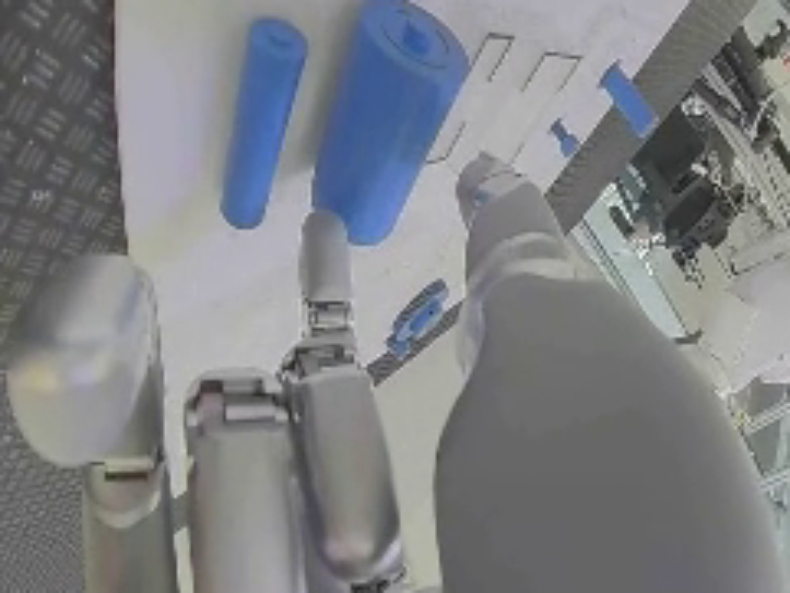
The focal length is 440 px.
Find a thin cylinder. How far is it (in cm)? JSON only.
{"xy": [267, 122], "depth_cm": 9.7}
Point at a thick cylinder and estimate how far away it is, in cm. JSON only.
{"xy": [391, 116], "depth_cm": 11.1}
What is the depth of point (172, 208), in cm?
11.5
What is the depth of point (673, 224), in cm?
165.4
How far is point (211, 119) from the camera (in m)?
0.103
